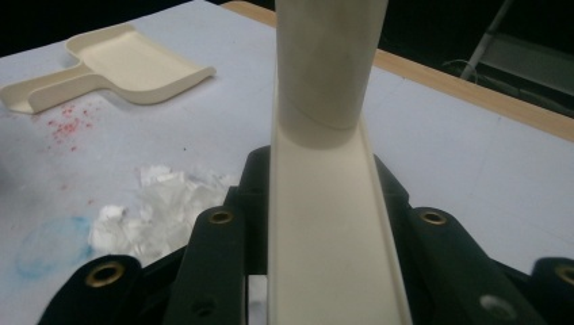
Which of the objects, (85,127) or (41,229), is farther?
(85,127)

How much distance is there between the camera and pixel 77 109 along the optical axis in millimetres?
295

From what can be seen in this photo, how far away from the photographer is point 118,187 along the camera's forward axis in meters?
0.233

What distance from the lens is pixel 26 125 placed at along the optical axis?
0.274 m

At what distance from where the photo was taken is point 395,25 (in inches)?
65.53

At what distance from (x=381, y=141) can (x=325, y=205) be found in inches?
9.15

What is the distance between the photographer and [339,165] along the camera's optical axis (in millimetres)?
87

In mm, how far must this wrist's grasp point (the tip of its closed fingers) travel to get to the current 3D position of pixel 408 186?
172

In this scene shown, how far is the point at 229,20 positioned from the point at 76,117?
0.282 metres

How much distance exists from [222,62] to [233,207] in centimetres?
33.7

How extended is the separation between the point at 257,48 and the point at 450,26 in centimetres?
140.3

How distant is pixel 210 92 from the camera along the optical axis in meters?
0.330

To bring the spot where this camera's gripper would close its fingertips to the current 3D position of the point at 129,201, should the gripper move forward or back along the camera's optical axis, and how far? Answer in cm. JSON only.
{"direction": "forward", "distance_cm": 11.2}

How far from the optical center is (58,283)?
0.591 feet

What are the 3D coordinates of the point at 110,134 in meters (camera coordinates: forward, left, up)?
(0.272, 0.164, 0.027)

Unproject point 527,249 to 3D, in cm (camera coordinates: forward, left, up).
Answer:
(21.8, -18.1, -6.5)

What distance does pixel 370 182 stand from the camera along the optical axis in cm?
8.4

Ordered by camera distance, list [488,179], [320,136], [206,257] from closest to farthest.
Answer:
[206,257] → [320,136] → [488,179]

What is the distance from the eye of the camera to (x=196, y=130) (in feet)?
0.934

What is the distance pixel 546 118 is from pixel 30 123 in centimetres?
57.9

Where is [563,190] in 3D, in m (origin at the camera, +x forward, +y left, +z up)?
(0.263, -0.250, -0.024)

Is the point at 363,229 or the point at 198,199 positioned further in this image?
the point at 198,199

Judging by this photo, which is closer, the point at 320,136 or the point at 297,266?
the point at 297,266

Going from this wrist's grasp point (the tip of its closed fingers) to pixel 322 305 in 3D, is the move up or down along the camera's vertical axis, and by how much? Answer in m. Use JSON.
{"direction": "down", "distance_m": 0.022}

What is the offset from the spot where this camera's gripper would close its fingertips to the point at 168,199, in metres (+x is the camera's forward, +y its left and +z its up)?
(0.114, 0.100, -0.020)

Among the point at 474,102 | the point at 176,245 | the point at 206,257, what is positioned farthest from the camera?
the point at 474,102
